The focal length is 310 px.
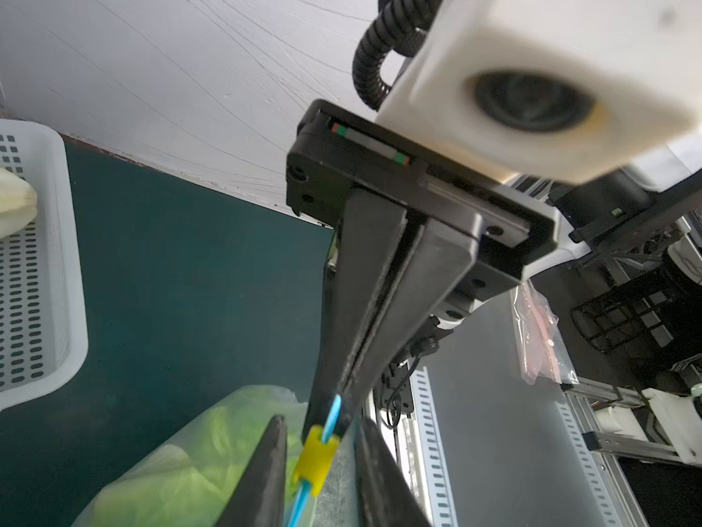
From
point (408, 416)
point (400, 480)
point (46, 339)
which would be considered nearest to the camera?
point (400, 480)

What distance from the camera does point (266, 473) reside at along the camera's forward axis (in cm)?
7.1

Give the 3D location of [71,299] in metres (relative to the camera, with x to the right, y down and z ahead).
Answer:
(-0.280, 0.034, 0.290)

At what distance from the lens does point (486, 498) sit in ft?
1.692

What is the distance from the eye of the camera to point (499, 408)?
25.02 inches

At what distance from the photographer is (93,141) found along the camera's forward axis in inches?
22.46

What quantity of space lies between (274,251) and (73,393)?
0.341 metres

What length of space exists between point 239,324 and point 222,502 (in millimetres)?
252

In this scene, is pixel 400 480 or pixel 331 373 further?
pixel 331 373

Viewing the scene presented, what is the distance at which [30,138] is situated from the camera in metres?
0.368

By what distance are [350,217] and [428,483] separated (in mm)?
506

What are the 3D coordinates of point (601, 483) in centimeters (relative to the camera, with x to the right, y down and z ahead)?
(48.0, 39.7, 65.9)

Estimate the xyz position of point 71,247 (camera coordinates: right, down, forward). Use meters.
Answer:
(-0.304, -0.016, 0.314)

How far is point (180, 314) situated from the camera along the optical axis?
433mm

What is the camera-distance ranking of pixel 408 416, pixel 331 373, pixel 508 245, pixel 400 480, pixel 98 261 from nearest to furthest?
pixel 400 480 → pixel 331 373 → pixel 508 245 → pixel 98 261 → pixel 408 416

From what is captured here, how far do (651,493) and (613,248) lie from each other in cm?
65.8

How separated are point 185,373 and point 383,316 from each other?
0.391 meters

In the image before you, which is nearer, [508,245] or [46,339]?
[508,245]

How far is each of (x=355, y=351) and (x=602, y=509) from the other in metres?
0.796

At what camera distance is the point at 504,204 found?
0.118m

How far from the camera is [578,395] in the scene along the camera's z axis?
30.24 inches

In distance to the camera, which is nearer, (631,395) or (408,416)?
(408,416)

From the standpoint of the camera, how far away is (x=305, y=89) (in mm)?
525
